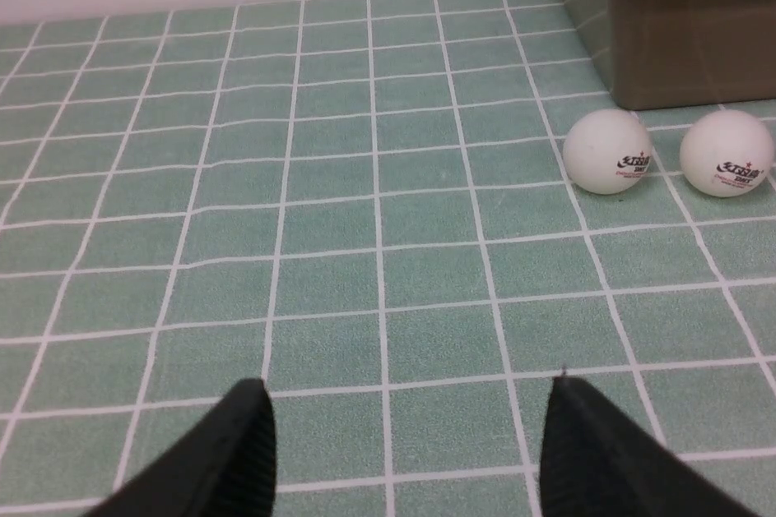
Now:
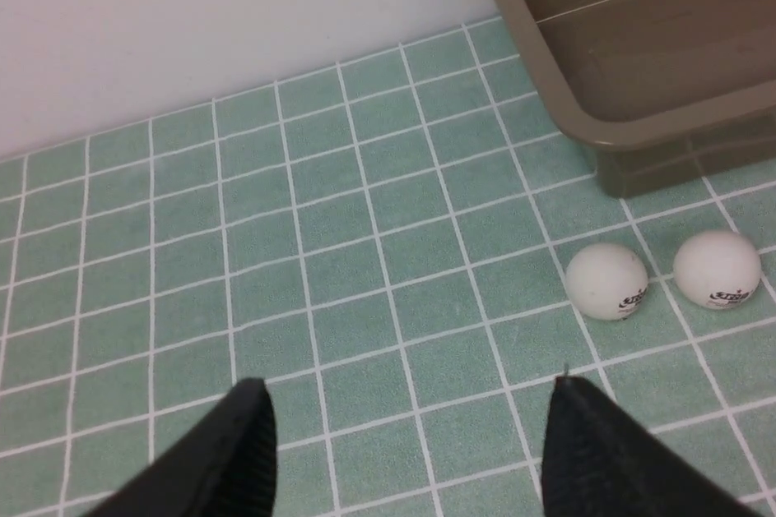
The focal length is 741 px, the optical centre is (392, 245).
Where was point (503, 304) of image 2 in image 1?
[492, 176]
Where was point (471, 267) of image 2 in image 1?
[466, 146]
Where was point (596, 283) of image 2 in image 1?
[594, 140]
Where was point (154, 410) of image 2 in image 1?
[97, 217]
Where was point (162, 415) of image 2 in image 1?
[104, 222]
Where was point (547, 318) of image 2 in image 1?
[537, 192]
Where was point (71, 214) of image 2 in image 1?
[69, 67]
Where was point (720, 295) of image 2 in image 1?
[728, 167]
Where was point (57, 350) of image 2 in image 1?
[14, 161]
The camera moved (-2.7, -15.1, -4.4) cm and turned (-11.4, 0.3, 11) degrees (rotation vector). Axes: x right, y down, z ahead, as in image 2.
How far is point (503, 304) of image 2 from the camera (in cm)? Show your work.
Match in image 1: (492, 176)
Lens distortion: small
Without the rotation = (492, 176) rotated by (11.4, -0.3, -11) degrees = (462, 5)
Parallax in y = 5 − 304 = -299 px
Pixels from centre = 5 − 245 = -240 px
Depth = (focal length × move down − pixels from centre × move ahead) ÷ parallax = (741 × (-15.1) − (-240) × (-4.4)) ÷ (-299) = (-11189.1 − 1056) ÷ (-299) = -12245.1 ÷ (-299) = 41.0 cm
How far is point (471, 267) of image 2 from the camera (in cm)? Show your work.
Match in image 1: (466, 146)
Lens distortion: small
Without the rotation = (466, 146) rotated by (11.4, -0.3, -11) degrees = (430, -22)
Parallax in y = -22 − 267 = -289 px
Pixels from centre = -22 − 245 = -267 px
Depth = (focal length × move down − pixels from centre × move ahead) ÷ parallax = (741 × (-15.1) − (-267) × (-4.4)) ÷ (-289) = (-11189.1 − 1174.8) ÷ (-289) = -12363.9 ÷ (-289) = 42.8 cm
